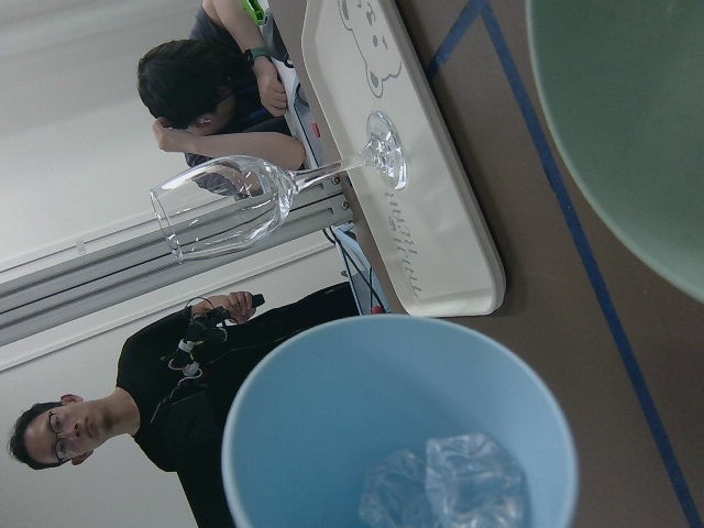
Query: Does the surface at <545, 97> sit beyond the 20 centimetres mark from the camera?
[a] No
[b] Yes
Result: [a] No
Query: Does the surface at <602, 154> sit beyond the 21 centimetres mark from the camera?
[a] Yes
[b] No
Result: [b] No
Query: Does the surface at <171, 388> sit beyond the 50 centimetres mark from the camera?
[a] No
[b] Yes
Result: [b] Yes
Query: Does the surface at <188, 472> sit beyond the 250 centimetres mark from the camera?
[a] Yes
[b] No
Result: [b] No
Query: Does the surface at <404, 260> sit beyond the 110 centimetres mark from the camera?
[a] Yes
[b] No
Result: [b] No
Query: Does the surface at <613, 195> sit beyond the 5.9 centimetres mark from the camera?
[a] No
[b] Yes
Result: [b] Yes
